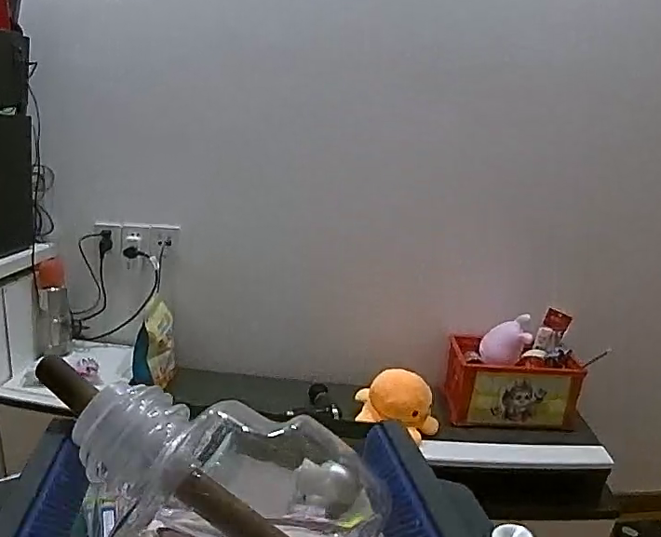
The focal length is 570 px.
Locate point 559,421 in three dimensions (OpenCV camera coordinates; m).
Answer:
(0.572, 0.359, 1.293)

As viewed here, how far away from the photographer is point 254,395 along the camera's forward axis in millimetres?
1380

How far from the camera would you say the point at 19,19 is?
1.340 metres

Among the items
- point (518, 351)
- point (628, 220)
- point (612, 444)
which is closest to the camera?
point (518, 351)

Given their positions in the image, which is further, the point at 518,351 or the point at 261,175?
the point at 261,175

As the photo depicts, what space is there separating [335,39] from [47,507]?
1.406m

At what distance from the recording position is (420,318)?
147.5 centimetres

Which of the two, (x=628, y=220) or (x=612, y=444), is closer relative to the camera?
(x=628, y=220)

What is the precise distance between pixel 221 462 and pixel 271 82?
1372 mm

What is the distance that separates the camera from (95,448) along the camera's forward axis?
0.093 m

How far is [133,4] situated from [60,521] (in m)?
1.522

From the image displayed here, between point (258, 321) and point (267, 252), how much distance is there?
184 mm

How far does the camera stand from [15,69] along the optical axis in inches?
48.28

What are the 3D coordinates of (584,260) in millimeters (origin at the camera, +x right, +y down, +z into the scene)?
(686, -26, 1439)

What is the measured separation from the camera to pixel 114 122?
1397mm

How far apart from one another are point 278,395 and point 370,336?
285 millimetres

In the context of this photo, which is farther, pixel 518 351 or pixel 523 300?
pixel 523 300

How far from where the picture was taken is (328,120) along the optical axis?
1.388m

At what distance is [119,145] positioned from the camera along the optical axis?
1.409 m

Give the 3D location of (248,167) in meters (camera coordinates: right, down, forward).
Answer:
(-0.202, -0.252, 1.415)

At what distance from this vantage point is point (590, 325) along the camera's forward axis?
147.0cm

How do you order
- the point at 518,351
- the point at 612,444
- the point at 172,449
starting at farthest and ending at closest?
the point at 612,444, the point at 518,351, the point at 172,449

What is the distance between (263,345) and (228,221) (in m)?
0.338
